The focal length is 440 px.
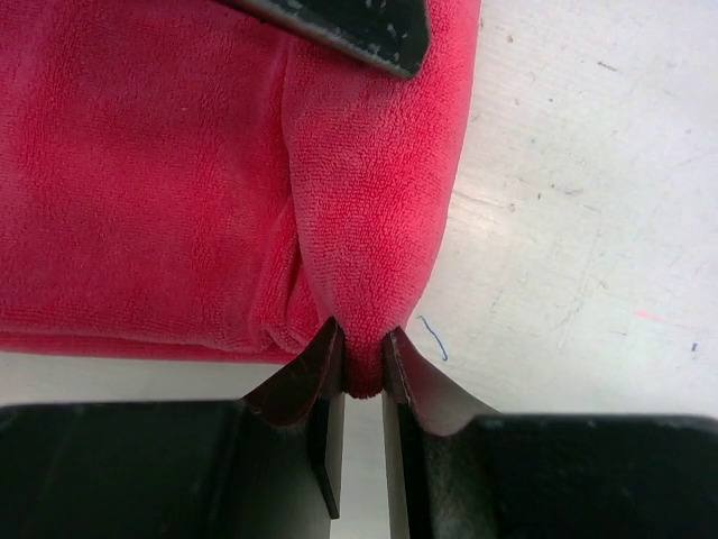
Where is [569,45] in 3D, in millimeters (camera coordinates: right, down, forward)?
(89, -102, 193)

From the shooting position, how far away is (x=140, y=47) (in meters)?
0.165

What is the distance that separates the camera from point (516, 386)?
20.3cm

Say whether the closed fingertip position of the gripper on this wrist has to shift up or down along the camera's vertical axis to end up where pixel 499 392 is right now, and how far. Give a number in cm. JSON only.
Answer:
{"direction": "down", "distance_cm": 3.5}

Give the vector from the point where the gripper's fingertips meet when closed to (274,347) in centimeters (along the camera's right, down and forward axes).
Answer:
(-3.6, 1.1, 2.8)

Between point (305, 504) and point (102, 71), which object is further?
point (102, 71)

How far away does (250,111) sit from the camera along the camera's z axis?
172 millimetres

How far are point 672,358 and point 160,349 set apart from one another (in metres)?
0.237

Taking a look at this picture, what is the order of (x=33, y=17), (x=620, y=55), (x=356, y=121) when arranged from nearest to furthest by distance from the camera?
(x=356, y=121), (x=33, y=17), (x=620, y=55)

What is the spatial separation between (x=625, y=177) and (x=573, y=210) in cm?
3.0

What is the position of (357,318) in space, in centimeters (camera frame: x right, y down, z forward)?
(-0.3, 1.2, 13.0)

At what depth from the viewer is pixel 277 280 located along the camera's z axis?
16.8 cm

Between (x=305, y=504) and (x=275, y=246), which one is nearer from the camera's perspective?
(x=305, y=504)

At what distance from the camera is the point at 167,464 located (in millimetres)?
31

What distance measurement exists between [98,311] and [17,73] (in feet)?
0.295

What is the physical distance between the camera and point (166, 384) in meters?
0.178

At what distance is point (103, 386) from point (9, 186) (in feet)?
0.270

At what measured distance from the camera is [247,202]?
173mm

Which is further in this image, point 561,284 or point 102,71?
point 561,284

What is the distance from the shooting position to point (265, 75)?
17.1cm

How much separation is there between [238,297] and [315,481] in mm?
119

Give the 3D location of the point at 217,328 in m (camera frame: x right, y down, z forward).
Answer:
(-0.058, 0.020, 0.171)

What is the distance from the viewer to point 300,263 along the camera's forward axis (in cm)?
16.9

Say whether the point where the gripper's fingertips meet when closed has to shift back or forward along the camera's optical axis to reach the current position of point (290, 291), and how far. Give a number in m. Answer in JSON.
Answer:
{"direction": "forward", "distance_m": 0.020}

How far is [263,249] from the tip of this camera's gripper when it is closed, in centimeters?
5.4

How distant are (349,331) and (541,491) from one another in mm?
102

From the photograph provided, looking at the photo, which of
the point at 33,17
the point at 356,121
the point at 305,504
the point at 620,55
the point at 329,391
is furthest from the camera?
the point at 620,55
